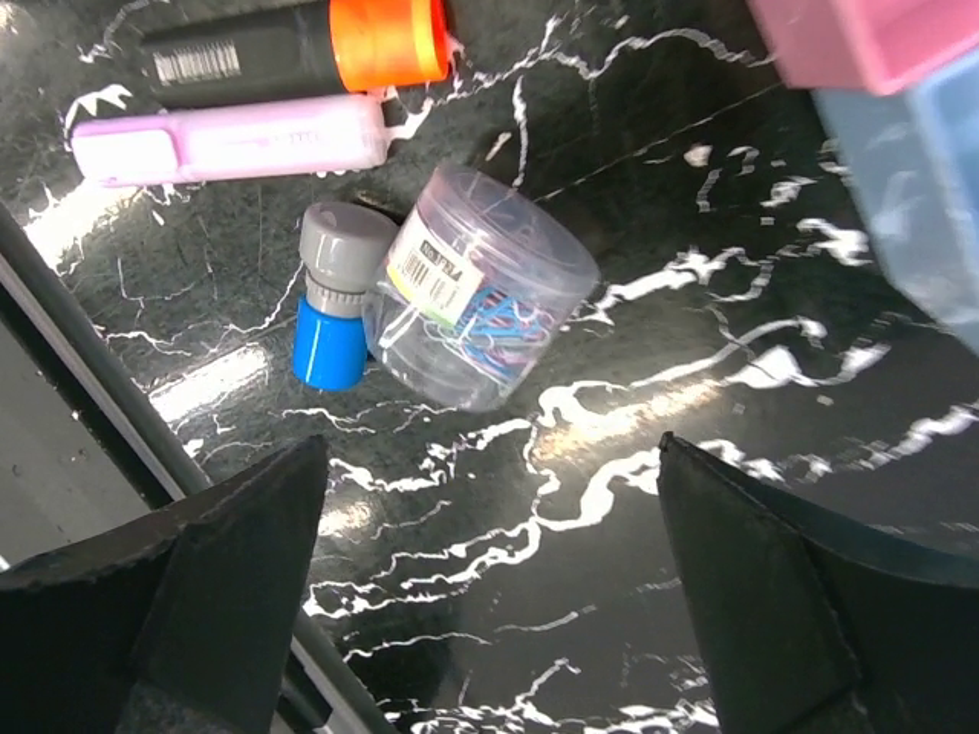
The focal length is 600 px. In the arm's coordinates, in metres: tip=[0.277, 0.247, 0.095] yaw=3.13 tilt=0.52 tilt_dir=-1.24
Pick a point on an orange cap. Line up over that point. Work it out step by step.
Orange cap: pixel (389, 42)
Where the gripper would land: (518, 377)
Gap right in the image ~ -0.043 m
Gap up in the image ~ 0.099 m
Image right, in the arm's axes = (cos(yaw), sin(yaw)) = (cos(3.13), sin(3.13)) = (-1.000, 0.012)
Image up, in the arm's axes = (-sin(yaw), cos(yaw)) = (-0.012, -1.000)
Move = gap right * image right + gap up * image up = -0.043 * (-1.000, 0.012) + 0.099 * (-0.012, -1.000) = (0.042, -0.100) m
New position = tip + move = (0.277, 0.247) + (0.042, -0.100) = (0.319, 0.147) m
Length of the move = sqrt(0.042**2 + (-0.100)**2) = 0.108 m
Lined up before moving (within 0.02 m)? 0.108 >= 0.02, so no
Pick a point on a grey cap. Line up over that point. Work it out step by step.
Grey cap: pixel (344, 243)
Where the gripper would land: (518, 377)
Gap right in the image ~ -0.057 m
Gap up in the image ~ 0.040 m
Image right, in the arm's axes = (cos(yaw), sin(yaw)) = (cos(3.13), sin(3.13)) = (-1.000, 0.012)
Image up, in the arm's axes = (-sin(yaw), cos(yaw)) = (-0.012, -1.000)
Move = gap right * image right + gap up * image up = -0.057 * (-1.000, 0.012) + 0.040 * (-0.012, -1.000) = (0.057, -0.041) m
New position = tip + move = (0.277, 0.247) + (0.057, -0.041) = (0.334, 0.206) m
Length of the move = sqrt(0.057**2 + (-0.041)**2) = 0.070 m
Lined up before moving (within 0.02 m)? 0.070 >= 0.02, so no
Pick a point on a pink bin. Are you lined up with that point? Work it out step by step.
Pink bin: pixel (875, 46)
Where the gripper would land: (518, 377)
Gap right in the image ~ 0.074 m
Gap up in the image ~ 0.089 m
Image right, in the arm's axes = (cos(yaw), sin(yaw)) = (cos(3.13), sin(3.13)) = (-1.000, 0.012)
Image up, in the arm's axes = (-sin(yaw), cos(yaw)) = (-0.012, -1.000)
Move = gap right * image right + gap up * image up = 0.074 * (-1.000, 0.012) + 0.089 * (-0.012, -1.000) = (-0.075, -0.088) m
New position = tip + move = (0.277, 0.247) + (-0.075, -0.088) = (0.202, 0.159) m
Length of the move = sqrt((-0.075)**2 + (-0.088)**2) = 0.116 m
Lined up (within 0.02 m)? 0.116 >= 0.02, so no
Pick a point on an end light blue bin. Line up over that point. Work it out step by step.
End light blue bin: pixel (909, 146)
Where the gripper would land: (518, 377)
Gap right in the image ~ 0.087 m
Gap up in the image ~ 0.071 m
Image right, in the arm's axes = (cos(yaw), sin(yaw)) = (cos(3.13), sin(3.13)) = (-1.000, 0.012)
Image up, in the arm's axes = (-sin(yaw), cos(yaw)) = (-0.012, -1.000)
Move = gap right * image right + gap up * image up = 0.087 * (-1.000, 0.012) + 0.071 * (-0.012, -1.000) = (-0.088, -0.070) m
New position = tip + move = (0.277, 0.247) + (-0.088, -0.070) = (0.189, 0.177) m
Length of the move = sqrt((-0.088)**2 + (-0.070)**2) = 0.112 m
Lined up before moving (within 0.02 m)? 0.112 >= 0.02, so no
